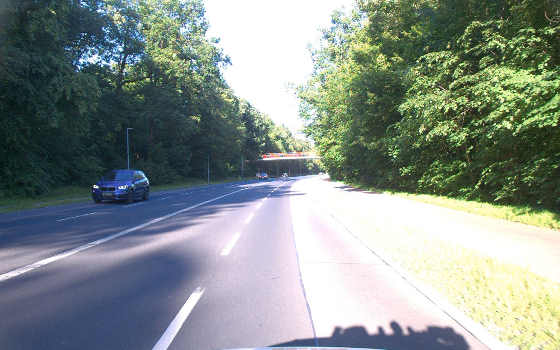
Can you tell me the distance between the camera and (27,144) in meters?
29.6

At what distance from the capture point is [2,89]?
1068 inches

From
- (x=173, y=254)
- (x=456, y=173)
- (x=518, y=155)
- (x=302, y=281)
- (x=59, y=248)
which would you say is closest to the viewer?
(x=302, y=281)

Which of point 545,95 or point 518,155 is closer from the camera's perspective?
point 545,95

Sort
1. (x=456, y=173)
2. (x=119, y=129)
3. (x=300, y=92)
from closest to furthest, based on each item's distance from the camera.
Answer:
(x=456, y=173) < (x=119, y=129) < (x=300, y=92)

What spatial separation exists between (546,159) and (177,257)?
11.3 meters

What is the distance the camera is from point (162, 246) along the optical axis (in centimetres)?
968

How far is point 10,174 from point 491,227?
26074mm

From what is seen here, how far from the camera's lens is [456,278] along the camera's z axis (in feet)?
22.7

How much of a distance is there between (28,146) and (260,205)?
17468 millimetres

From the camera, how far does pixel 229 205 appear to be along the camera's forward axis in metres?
21.9

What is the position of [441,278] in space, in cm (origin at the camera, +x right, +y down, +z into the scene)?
(230, 149, 690)

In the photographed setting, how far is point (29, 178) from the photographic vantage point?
28.2 metres

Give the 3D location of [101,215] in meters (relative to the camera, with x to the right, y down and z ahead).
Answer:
(-6.40, 1.46, 16.44)

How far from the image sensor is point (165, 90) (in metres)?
46.9

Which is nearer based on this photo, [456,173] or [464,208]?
[464,208]

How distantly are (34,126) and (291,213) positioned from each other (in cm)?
1923

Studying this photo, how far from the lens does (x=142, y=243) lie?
400 inches

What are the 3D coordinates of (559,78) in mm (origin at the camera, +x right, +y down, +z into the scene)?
(6991, -2283, 11983)

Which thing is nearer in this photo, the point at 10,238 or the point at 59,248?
the point at 59,248

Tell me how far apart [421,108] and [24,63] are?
19.7 m

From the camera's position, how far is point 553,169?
14.3 meters

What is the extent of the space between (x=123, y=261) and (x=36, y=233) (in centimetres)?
511
